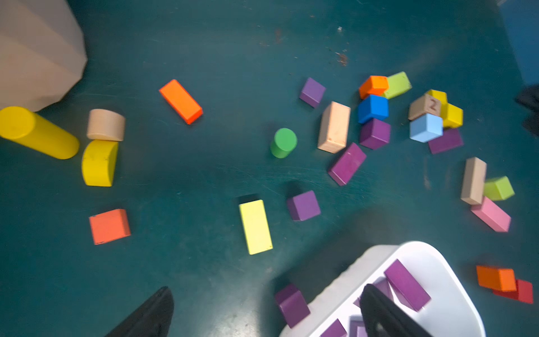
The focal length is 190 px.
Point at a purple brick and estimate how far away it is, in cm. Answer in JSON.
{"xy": [410, 293], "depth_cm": 25.6}
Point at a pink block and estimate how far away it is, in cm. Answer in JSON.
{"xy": [487, 211], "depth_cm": 31.5}
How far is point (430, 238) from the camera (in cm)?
30.3
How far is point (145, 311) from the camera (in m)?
0.075
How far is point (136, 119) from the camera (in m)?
0.240
